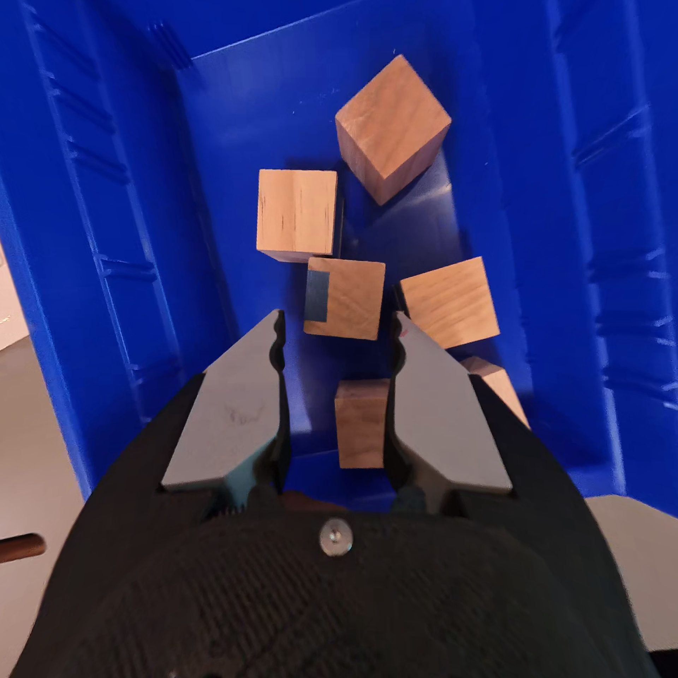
**Range to the surface at column 618, row 278, in m?**
0.110

**Range to the surface at column 60, row 138, in m?**
0.109

**Range to the surface at column 87, row 185, in m?**
0.116

